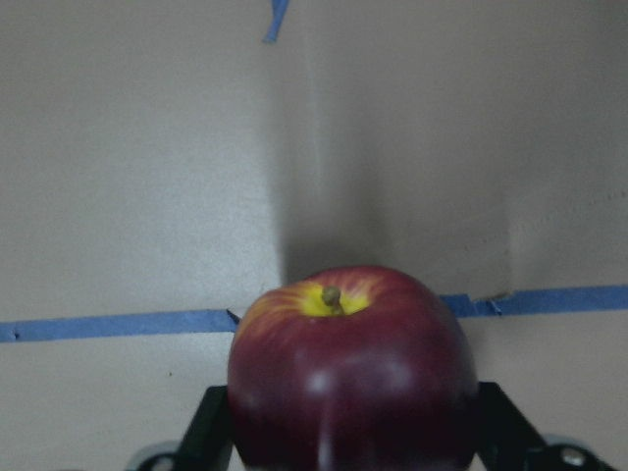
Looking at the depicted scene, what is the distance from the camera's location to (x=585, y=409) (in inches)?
7.00

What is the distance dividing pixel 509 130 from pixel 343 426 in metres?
0.106

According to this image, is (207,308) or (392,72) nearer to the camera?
(392,72)

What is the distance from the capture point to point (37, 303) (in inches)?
7.58

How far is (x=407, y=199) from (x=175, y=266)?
93 mm

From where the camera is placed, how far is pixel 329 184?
16.2 centimetres

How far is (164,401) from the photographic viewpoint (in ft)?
0.658

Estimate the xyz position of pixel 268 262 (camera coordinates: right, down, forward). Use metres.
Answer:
(-0.018, 0.010, 0.174)

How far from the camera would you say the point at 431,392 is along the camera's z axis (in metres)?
0.114

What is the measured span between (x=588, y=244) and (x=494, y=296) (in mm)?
36

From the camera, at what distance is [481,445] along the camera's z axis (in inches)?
5.49

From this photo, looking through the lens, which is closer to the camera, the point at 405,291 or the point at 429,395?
the point at 429,395

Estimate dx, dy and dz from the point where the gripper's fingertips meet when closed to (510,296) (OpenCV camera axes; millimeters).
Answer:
(59, -35, 7)

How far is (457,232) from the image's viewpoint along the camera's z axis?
161 millimetres

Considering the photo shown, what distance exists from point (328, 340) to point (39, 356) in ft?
0.504

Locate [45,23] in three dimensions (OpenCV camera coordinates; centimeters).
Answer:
(-9.3, -7.3, 15.6)

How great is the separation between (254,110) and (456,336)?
0.098 m

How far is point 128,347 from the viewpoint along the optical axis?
194mm

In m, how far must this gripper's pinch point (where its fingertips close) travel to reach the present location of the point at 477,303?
0.059

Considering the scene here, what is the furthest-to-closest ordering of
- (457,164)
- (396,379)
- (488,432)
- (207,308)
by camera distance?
(207,308) → (457,164) → (488,432) → (396,379)

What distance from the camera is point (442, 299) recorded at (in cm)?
17.0

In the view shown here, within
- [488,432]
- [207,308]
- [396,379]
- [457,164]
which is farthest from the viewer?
[207,308]

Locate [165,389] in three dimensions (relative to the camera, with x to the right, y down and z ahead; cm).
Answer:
(-6.6, 6.7, 19.8)

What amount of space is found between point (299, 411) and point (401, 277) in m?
0.055

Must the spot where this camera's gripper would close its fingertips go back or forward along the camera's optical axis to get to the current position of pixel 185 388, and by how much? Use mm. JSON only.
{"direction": "forward", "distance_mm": 37}

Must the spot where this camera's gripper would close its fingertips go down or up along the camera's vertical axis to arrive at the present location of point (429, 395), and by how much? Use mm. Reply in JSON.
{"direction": "up", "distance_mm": 18}

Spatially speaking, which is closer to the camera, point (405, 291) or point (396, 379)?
point (396, 379)
